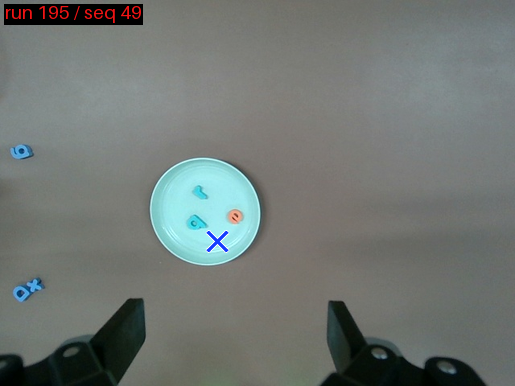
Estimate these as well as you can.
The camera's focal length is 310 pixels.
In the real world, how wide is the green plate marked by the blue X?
20.0 centimetres

